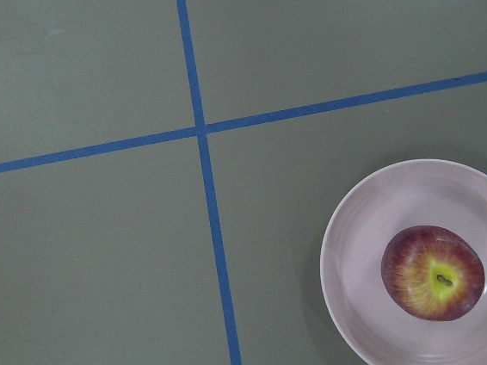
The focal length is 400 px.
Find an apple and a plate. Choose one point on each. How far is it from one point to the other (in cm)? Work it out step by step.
Apple: at (432, 270), depth: about 31.8 cm
Plate: at (447, 194), depth: about 38.4 cm
Offset in the image plane: about 6.9 cm
Depth offset = 38.4 - 31.8 = 6.6 cm
Distance = sqrt(offset in the image plane^2 + depth offset^2) = sqrt(6.9^2 + 6.6^2) = 9.5 cm
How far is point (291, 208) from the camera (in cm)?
40.1
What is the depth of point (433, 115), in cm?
40.5
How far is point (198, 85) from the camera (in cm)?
42.9
